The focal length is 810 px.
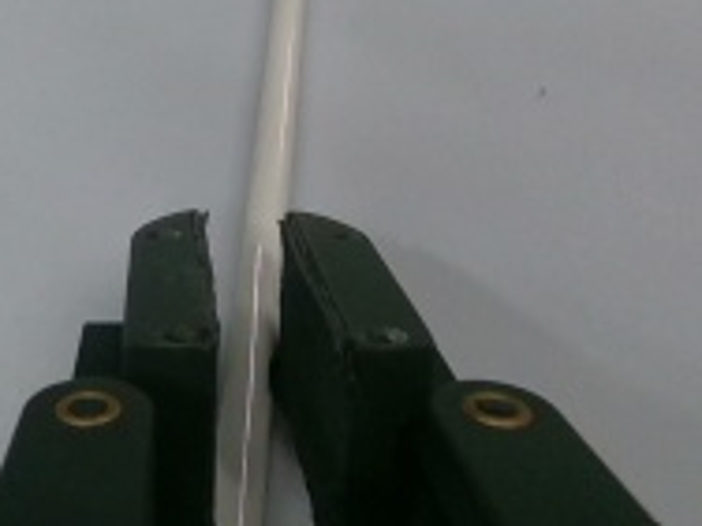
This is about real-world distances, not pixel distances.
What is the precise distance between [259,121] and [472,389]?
6.8 cm

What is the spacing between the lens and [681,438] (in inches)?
4.44

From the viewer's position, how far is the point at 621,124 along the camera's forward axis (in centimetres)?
13.3

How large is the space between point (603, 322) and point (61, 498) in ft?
0.269

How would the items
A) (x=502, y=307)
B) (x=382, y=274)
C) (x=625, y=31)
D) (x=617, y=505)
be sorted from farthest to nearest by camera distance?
(x=625, y=31) → (x=502, y=307) → (x=382, y=274) → (x=617, y=505)

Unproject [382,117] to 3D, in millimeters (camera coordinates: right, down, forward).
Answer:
(4, -23, 132)

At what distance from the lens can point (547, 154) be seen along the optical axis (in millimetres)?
130

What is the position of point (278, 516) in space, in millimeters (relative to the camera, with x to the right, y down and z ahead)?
(-8, 27, 88)

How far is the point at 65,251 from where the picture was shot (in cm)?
11.8

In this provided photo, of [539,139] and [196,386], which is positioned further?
[539,139]

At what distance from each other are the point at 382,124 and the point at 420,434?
0.068m

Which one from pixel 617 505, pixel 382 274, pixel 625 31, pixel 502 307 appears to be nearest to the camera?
pixel 617 505

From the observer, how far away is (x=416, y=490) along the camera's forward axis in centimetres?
7.7

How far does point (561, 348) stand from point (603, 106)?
4.1cm

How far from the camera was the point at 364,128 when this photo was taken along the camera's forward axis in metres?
0.130

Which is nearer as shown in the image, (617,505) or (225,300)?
(617,505)

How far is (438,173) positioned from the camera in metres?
0.128

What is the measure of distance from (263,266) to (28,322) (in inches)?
1.56

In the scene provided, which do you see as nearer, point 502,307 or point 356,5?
point 502,307

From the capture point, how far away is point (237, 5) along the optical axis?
0.140 meters

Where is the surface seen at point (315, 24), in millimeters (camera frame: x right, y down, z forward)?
(-6, -41, 139)

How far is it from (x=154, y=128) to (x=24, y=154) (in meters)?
0.022

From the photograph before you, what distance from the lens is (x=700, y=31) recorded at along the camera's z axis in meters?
0.141
